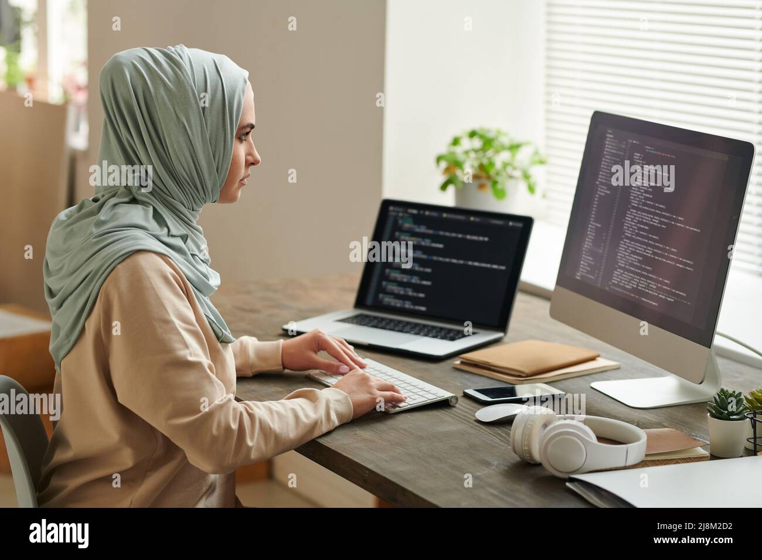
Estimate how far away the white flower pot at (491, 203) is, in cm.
259.4
